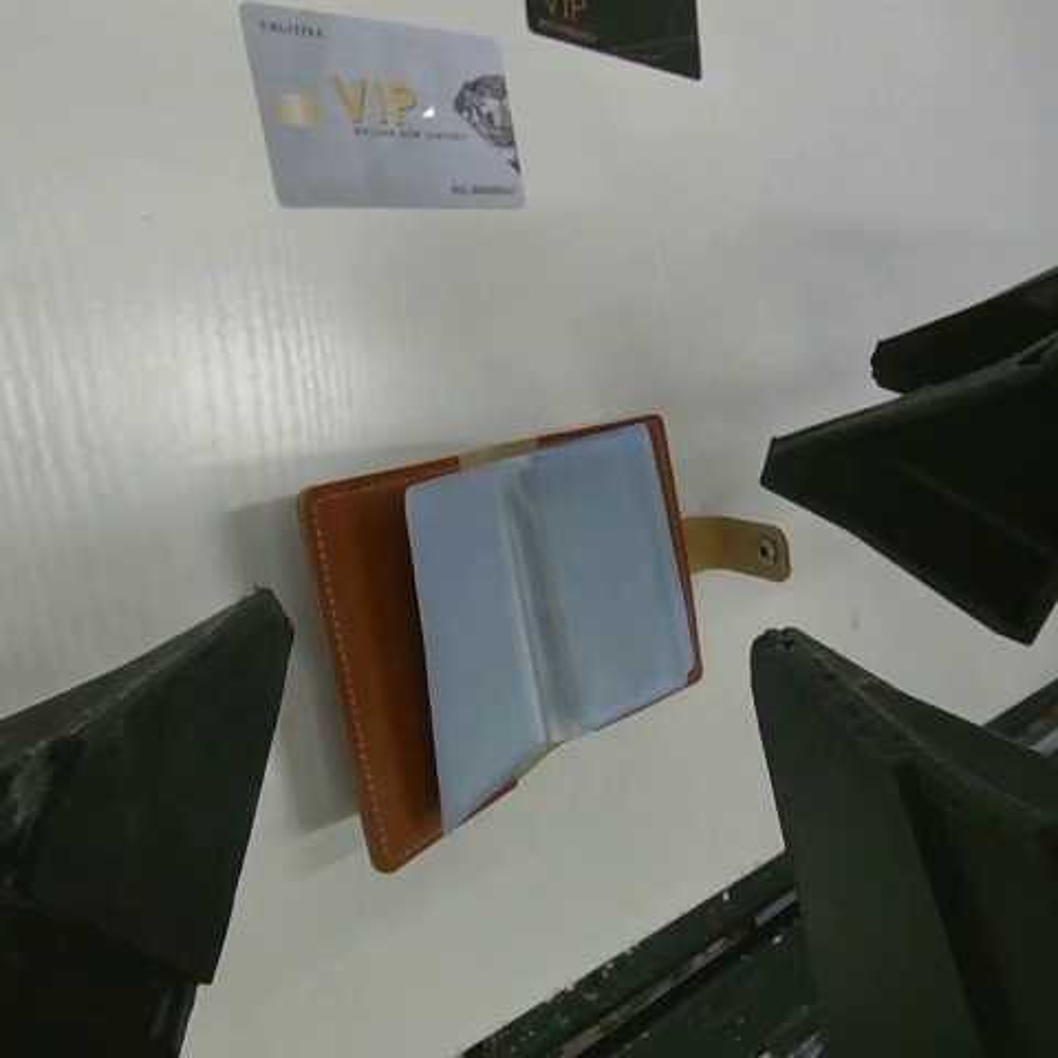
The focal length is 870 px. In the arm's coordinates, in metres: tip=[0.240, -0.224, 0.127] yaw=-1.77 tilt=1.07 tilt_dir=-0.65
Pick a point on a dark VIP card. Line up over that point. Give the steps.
Dark VIP card: pixel (671, 54)
Spot straight below the gripper: (310, 622)
Error right in the picture: about 0.147 m
Error up in the picture: about 0.209 m
Picture right, in the arm's axes = (cos(yaw), sin(yaw)) = (cos(-1.77), sin(-1.77)) = (-0.198, -0.980)
Picture up, in the arm's axes = (-sin(yaw), cos(yaw)) = (0.980, -0.198)
Move = error right * picture right + error up * picture up = 0.147 * (-0.198, -0.980) + 0.209 * (0.980, -0.198) = (0.176, -0.185) m
Goal = tip + move = (0.240, -0.224) + (0.176, -0.185) = (0.416, -0.409) m
Distance to move = sqrt(0.176^2 + (-0.185)^2) = 0.255 m
Lined up to begin with (within 0.02 m)? 0.255 >= 0.02, so no
